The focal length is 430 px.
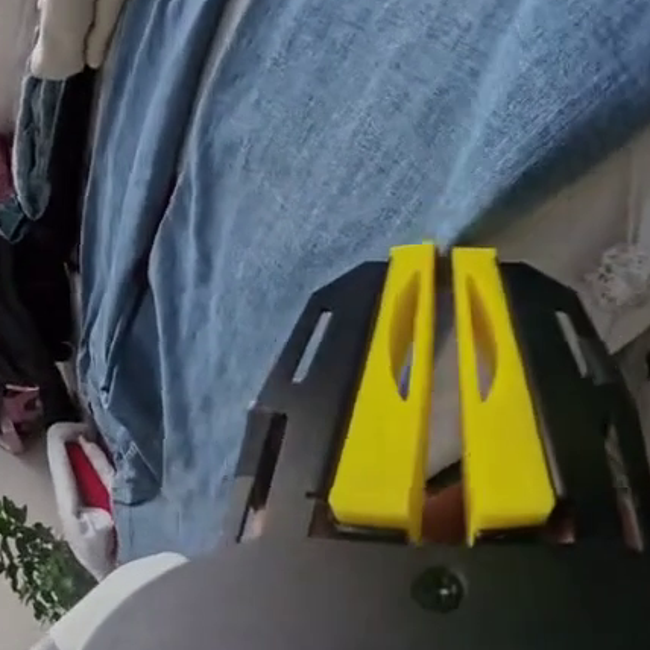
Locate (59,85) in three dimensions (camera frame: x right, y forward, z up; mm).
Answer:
(-427, 540, 336)

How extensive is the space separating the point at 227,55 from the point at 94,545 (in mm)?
971

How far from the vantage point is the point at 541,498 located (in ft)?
0.194

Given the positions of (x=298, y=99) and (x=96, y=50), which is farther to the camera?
(x=96, y=50)

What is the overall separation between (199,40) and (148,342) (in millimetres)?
337

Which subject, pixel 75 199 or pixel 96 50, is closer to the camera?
pixel 96 50

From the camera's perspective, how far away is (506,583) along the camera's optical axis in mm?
47

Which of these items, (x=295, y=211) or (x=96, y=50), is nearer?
(x=295, y=211)

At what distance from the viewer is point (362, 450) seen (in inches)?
2.87

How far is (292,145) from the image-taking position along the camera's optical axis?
0.821 ft

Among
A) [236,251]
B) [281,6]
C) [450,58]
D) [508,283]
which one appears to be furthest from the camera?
[236,251]

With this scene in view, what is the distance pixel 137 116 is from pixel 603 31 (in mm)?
456

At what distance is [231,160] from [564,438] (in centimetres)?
29.2

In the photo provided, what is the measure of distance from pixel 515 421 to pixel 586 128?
0.118 meters

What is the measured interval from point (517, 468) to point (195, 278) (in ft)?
1.151

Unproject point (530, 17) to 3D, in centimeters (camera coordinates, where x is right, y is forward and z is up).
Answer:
(7.6, 12.6, 12.0)

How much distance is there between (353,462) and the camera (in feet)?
0.235

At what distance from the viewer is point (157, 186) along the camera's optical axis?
392mm

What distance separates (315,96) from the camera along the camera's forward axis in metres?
0.229

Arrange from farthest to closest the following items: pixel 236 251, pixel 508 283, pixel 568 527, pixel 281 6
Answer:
pixel 236 251
pixel 281 6
pixel 508 283
pixel 568 527

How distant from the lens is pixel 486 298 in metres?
0.093

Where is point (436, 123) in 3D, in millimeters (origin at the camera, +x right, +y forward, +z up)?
(49, 177, 92)

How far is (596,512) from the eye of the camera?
55 millimetres
